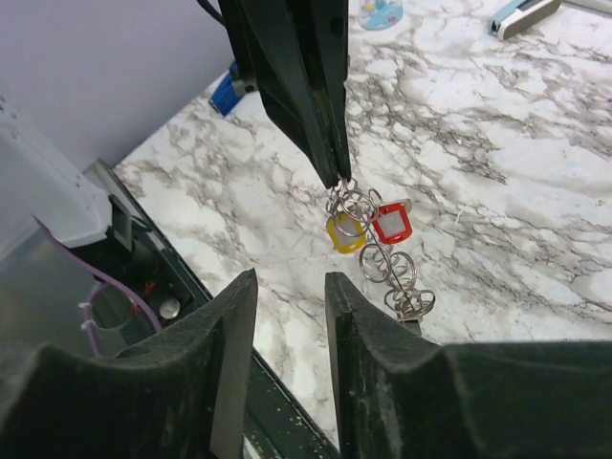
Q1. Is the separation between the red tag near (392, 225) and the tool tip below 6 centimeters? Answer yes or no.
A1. no

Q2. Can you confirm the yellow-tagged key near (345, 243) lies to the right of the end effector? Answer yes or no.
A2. yes

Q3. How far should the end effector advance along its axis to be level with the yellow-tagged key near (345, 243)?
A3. 60 millimeters

